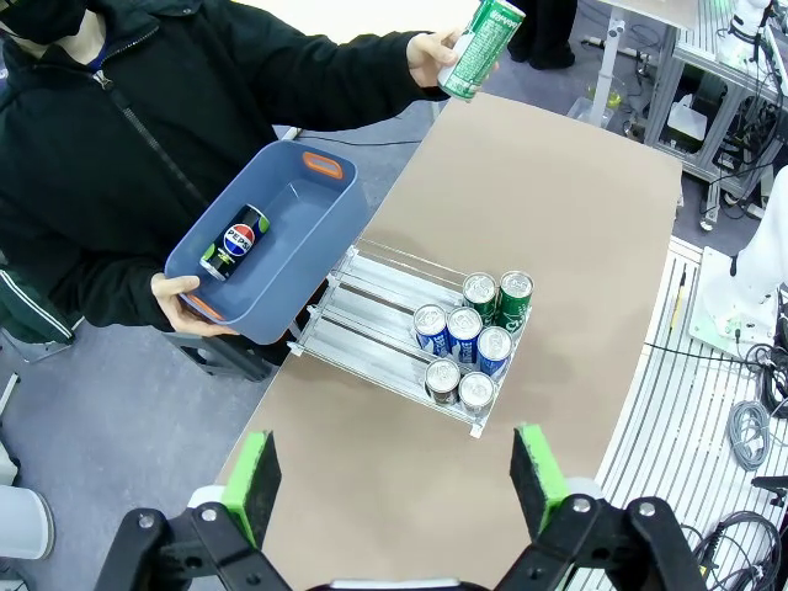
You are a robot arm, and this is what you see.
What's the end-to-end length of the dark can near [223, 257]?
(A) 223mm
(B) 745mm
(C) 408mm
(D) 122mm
(D)
